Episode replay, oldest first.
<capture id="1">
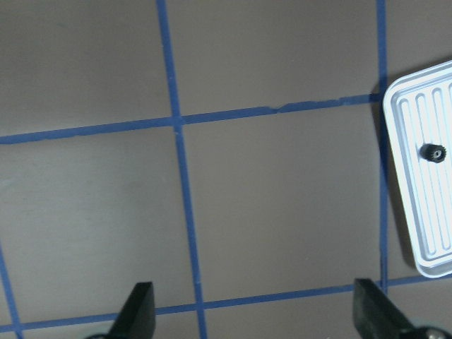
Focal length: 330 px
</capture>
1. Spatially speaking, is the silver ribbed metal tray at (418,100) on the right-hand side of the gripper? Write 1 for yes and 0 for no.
1
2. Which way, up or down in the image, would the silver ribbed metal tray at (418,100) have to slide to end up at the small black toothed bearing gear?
Down.
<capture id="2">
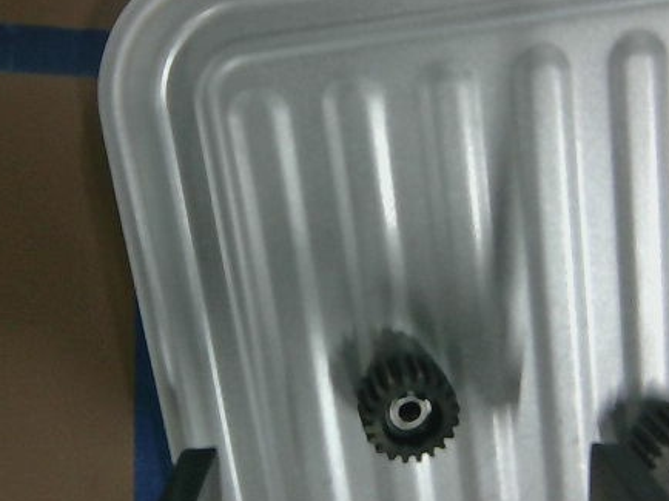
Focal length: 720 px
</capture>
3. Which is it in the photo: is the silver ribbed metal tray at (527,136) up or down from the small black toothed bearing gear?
Up.
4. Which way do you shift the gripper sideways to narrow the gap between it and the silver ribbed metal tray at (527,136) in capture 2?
Right.
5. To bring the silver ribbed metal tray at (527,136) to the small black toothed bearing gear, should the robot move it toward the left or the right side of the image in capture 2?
Left.
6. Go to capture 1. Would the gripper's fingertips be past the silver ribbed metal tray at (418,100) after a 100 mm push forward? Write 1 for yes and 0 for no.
0
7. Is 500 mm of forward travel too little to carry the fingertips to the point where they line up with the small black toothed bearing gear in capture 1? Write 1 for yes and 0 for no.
0
